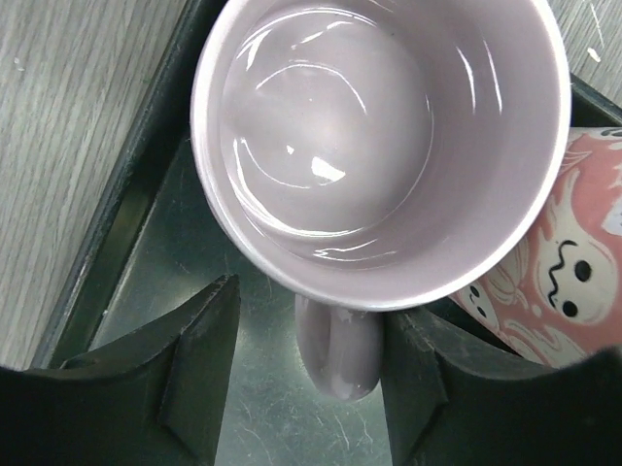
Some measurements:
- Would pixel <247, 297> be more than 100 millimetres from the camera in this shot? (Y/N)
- Y
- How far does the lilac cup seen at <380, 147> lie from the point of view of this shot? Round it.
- Depth: 16 centimetres.
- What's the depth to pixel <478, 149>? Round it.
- 12 centimetres.
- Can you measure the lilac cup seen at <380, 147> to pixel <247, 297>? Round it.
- I get 9 centimetres.
